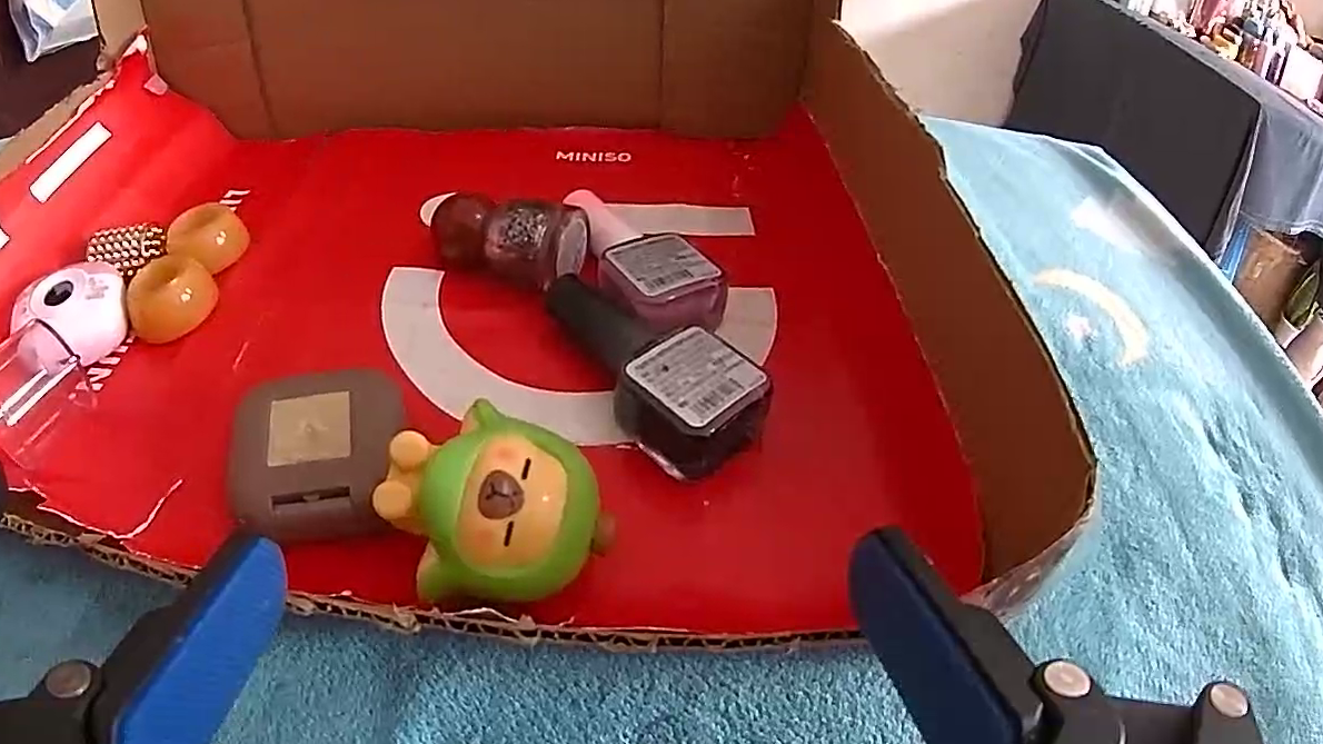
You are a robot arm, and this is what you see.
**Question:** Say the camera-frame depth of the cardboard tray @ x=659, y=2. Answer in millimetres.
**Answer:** 282 mm

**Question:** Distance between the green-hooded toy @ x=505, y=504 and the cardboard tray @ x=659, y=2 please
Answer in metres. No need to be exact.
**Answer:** 0.24 m

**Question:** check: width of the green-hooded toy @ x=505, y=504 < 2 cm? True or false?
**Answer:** False

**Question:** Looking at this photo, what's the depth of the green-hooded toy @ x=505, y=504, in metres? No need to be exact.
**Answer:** 0.14 m

